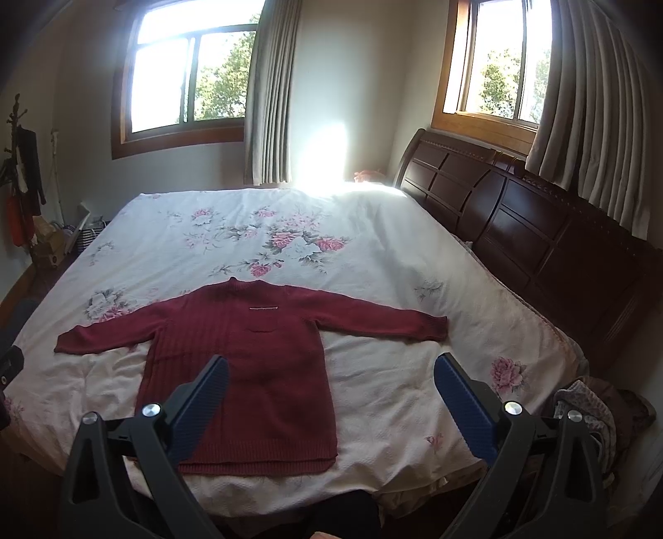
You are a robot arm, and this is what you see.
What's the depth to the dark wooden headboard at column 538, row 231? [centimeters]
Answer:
71.7 centimetres
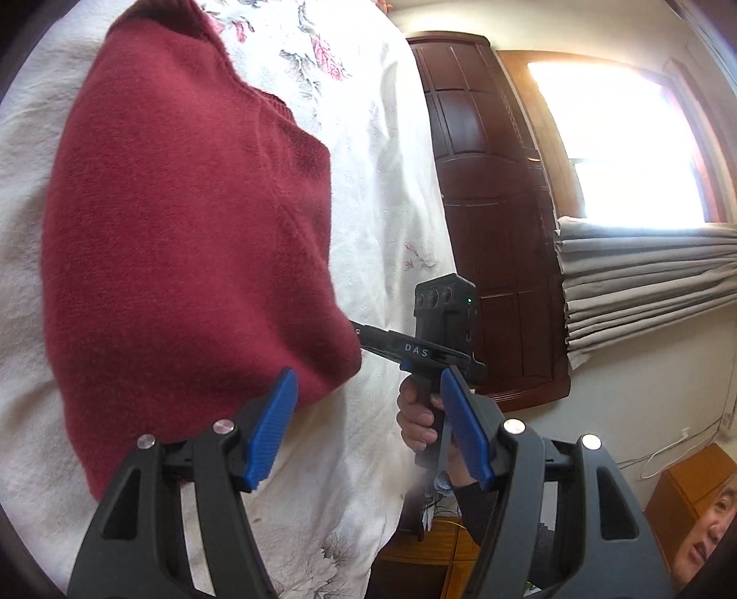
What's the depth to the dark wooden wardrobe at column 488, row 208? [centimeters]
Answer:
92.7 centimetres
